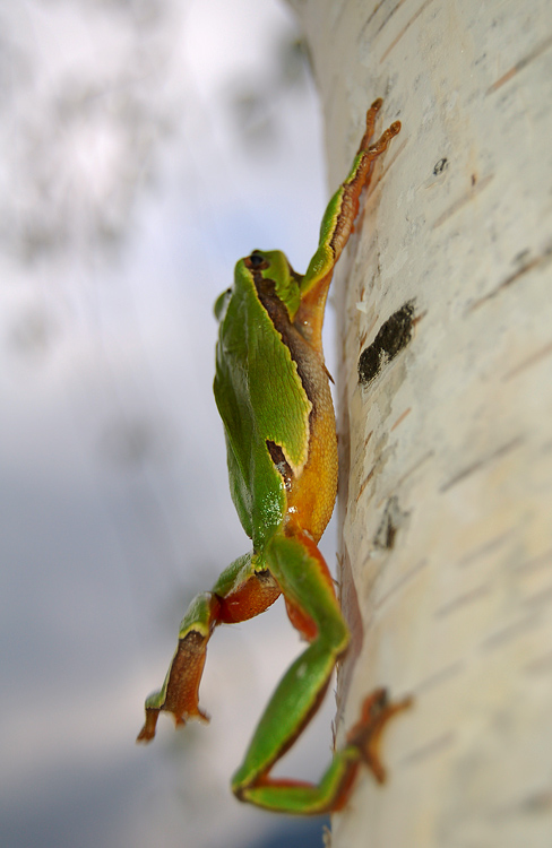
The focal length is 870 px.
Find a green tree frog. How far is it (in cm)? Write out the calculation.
Position in the image: (279, 507)
Edge pixels: (268, 806), (376, 105)
Size in pixels = √((376 − 268)² + (806 − 105)²) = 709 px
Actual size ≈ 9.5 cm
Depth = focal length × actual size / size in pixels = 870 × 9.5 / 709 = 11.7 cm
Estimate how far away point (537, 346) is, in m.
0.072
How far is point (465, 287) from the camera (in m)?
0.079
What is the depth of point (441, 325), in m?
0.080
